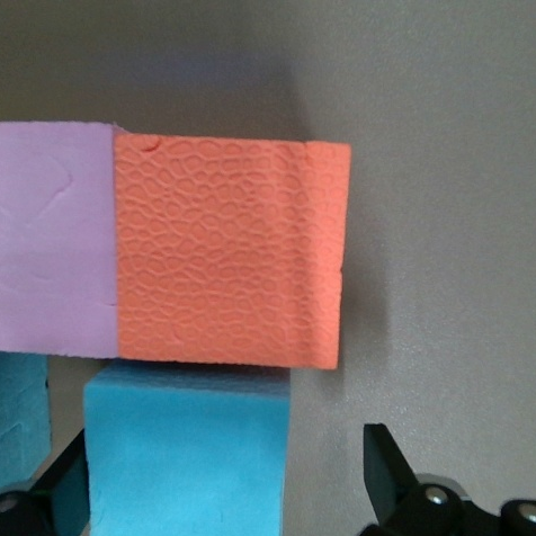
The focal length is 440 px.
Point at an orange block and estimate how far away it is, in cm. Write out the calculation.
Position in the image: (231, 224)
Endpoints: (117, 246), (341, 256)
Span in the image = sqrt((341 - 117)^2 + (256 - 246)^2) = 224 px
True span ≈ 5.7 cm
Distance from the camera = focal length * true span / span in the image = 440 * 5.7 / 224 = 11.2 cm
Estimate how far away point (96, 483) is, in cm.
12.4
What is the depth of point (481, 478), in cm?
18.2
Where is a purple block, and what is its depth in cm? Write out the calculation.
Position in the image: (10, 199)
Endpoints: (9, 123), (9, 350)
Span in the image = 350 - 123 = 227 px
True span ≈ 6.1 cm
Distance from the camera = focal length * true span / span in the image = 440 * 6.1 / 227 = 11.8 cm
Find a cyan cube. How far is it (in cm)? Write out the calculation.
Position in the image: (186, 438)
Endpoints: (87, 450), (285, 450)
Span in the image = 285 - 87 = 198 px
True span ≈ 5.6 cm
Distance from the camera = focal length * true span / span in the image = 440 * 5.6 / 198 = 12.4 cm
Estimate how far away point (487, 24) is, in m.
0.157
